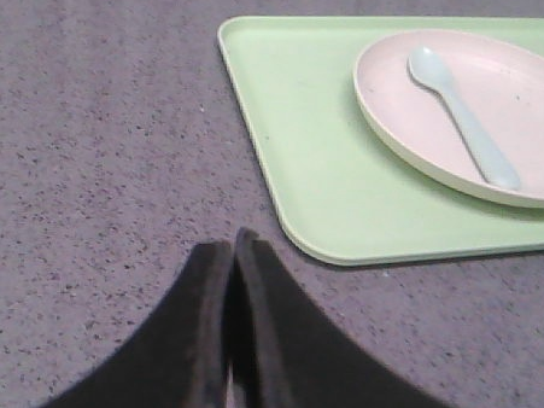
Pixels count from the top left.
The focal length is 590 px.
- How much distance lies between the point at x=203, y=390 and the point at x=223, y=354, point to point (cm)?
- About 2.4cm apart.
- How far off is the point at x=74, y=235 from whoever took this picture (cm)?
- Roughly 33.0cm from the viewpoint.
- distance from the point at x=404, y=326 to the point at x=74, y=235 (cm)?
- Just about 18.6cm.
- Estimate the distance from the camera to the point at x=203, y=390. Answer in cm.
- It's roughly 7.1cm from the lens.
- Which has the lower depth value, the point at x=320, y=100 or the point at x=223, y=354?
- The closer one is the point at x=223, y=354.
- Find the distance between the point at x=212, y=395 and the camera. Answer in cm.
- About 7.5cm.
- From the camera's point of view, which is nearer: the point at x=404, y=326 or the point at x=175, y=325?
- The point at x=175, y=325 is nearer the lens.
- dist the point at x=320, y=100 to the point at x=175, y=325 (cm)?
- Approximately 38.7cm.
